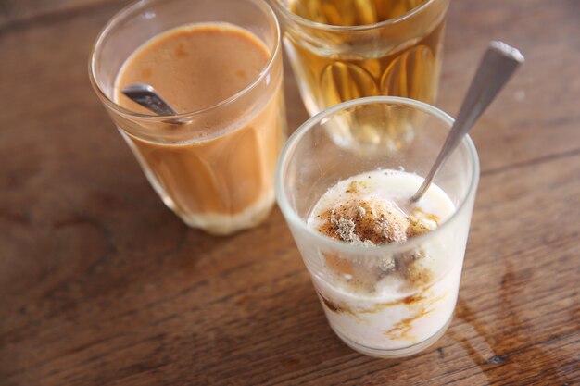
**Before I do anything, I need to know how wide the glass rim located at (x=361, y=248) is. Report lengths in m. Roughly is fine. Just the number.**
0.08

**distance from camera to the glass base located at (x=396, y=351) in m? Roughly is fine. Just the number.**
0.44

